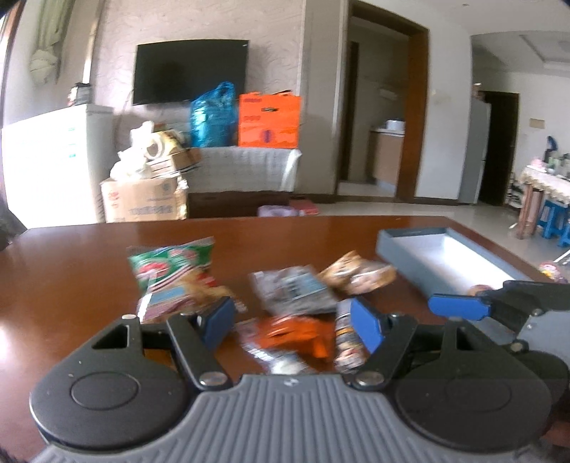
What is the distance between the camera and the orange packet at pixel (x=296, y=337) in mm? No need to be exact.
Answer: 225
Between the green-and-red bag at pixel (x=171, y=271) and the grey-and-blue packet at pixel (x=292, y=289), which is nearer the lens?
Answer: green-and-red bag
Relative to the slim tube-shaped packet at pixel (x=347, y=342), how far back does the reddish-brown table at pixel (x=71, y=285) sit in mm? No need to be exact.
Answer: 50
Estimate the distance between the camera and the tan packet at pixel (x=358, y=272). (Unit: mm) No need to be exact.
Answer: 314
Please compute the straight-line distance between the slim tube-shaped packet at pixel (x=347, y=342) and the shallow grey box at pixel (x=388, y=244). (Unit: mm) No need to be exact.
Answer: 223
